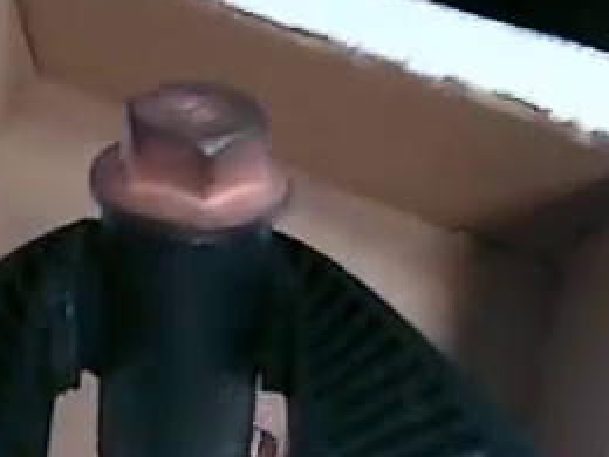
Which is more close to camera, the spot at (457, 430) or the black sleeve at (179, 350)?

The spot at (457, 430) is in front.

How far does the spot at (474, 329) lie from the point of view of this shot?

The spot at (474, 329) sits about 25cm away.

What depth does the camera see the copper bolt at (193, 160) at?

Around 11cm.

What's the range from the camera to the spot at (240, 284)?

It's about 12cm away.

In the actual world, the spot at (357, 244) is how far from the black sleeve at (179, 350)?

Close to 14cm.

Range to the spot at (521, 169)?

Approximately 23cm.

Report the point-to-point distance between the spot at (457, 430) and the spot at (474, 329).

About 15cm, straight-line.

